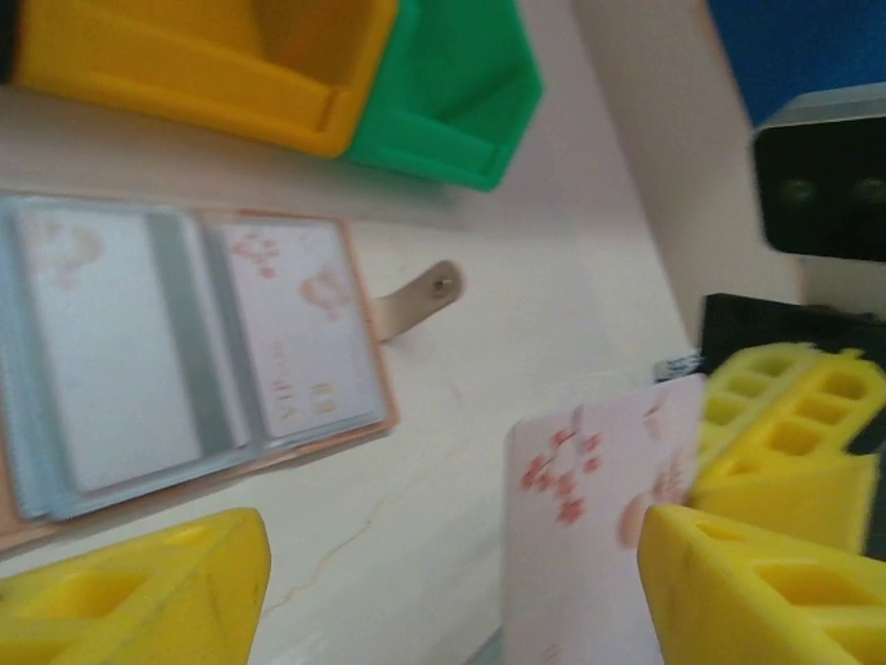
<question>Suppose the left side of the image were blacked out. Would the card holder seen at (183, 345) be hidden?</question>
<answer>yes</answer>
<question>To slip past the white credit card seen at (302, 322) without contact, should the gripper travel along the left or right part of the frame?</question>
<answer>right</answer>
